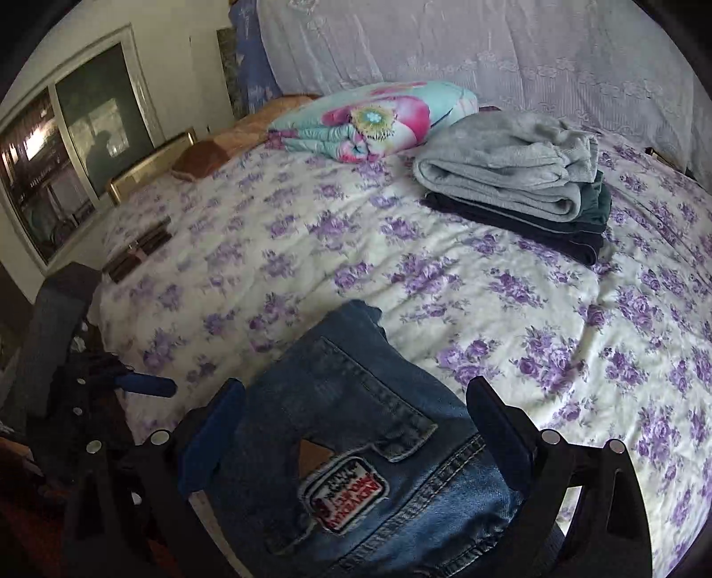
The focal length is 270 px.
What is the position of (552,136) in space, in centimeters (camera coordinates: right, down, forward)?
(26.1, -22.1, 24.0)

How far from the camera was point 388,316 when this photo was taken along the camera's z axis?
0.251m

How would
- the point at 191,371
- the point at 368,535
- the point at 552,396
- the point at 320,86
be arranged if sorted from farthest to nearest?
the point at 320,86, the point at 191,371, the point at 552,396, the point at 368,535

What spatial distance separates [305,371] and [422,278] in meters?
0.160

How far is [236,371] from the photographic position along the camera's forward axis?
23.5 cm

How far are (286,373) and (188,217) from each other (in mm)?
487

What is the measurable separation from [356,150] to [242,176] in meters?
0.278

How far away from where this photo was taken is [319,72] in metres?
0.783

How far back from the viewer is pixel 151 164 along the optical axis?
3.721ft

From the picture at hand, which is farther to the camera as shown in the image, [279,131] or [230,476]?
[279,131]

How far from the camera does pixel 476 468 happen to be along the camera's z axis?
10.8 cm

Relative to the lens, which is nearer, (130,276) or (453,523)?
(453,523)

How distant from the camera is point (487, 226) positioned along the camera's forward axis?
318mm

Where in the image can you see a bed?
(511, 311)

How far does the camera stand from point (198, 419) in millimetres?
73

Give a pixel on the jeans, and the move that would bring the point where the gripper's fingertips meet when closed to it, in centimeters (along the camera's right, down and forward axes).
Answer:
[356, 422], offset (-0.1, 3.0, 1.3)

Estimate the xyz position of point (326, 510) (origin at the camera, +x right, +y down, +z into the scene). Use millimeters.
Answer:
(-15, 107, 111)

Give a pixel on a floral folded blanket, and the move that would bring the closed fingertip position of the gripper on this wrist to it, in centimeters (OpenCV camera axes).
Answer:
[378, 119], offset (4.2, -38.3, 30.1)

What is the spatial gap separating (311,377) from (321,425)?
35mm

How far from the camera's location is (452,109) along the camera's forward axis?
50.8cm
